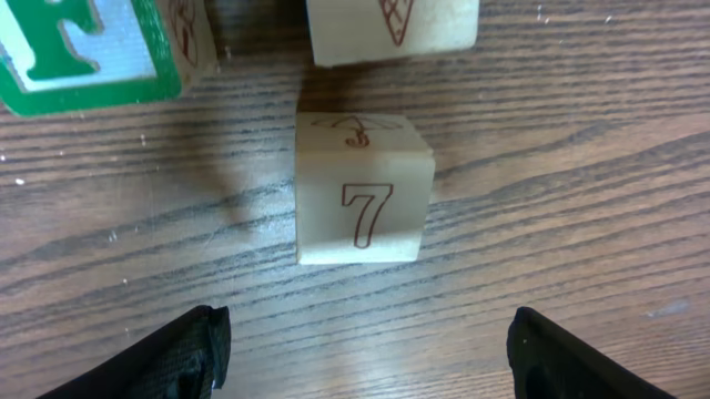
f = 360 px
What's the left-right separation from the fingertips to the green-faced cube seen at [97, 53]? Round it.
0.04 meters left
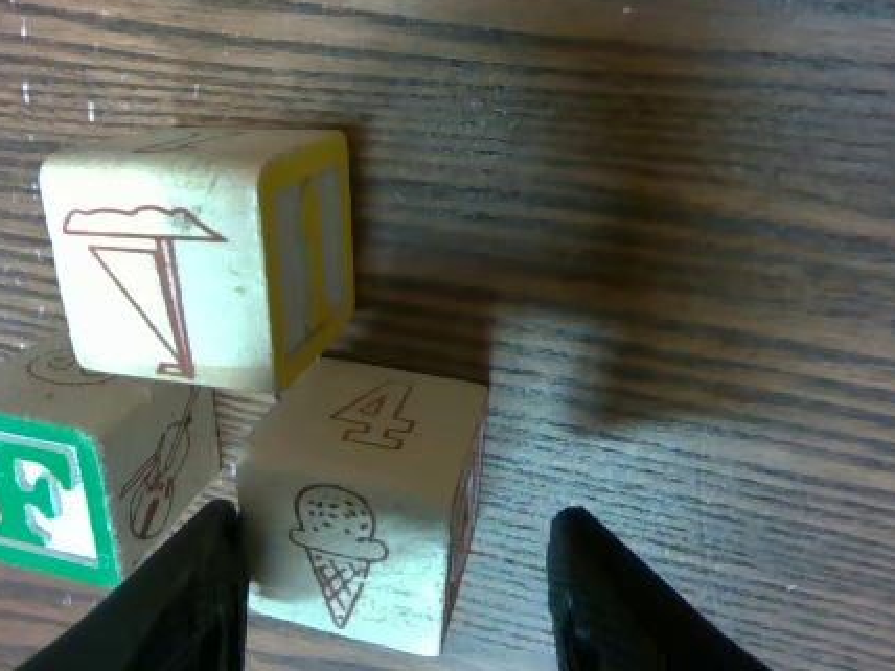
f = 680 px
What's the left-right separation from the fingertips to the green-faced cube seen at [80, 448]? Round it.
0.05 meters left
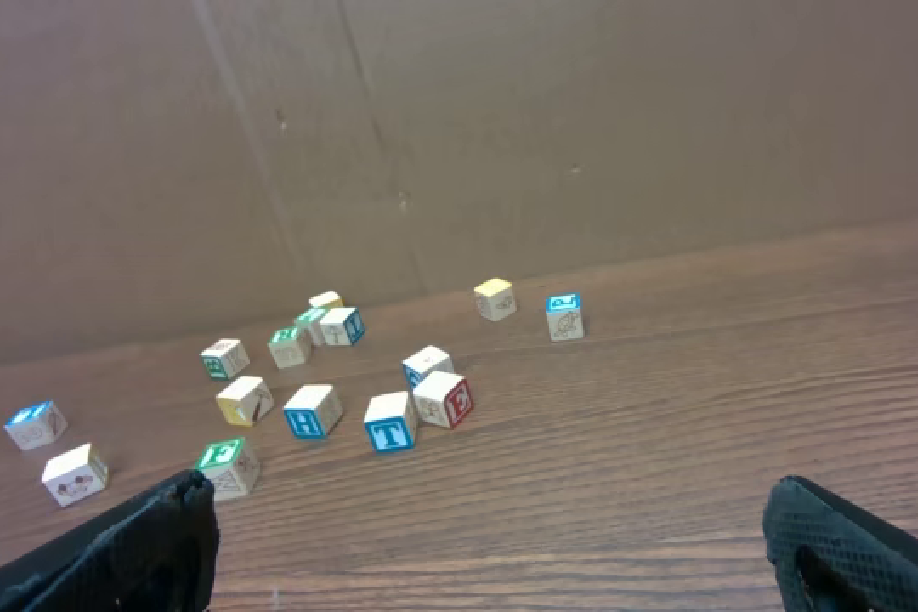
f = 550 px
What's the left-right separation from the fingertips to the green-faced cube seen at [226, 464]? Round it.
0.20 meters left
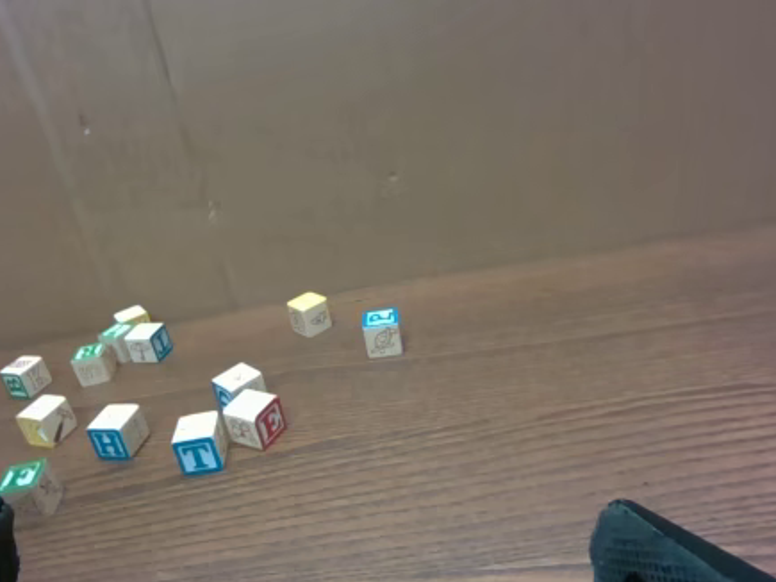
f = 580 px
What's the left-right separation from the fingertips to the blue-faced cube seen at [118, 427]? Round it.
0.15 meters left
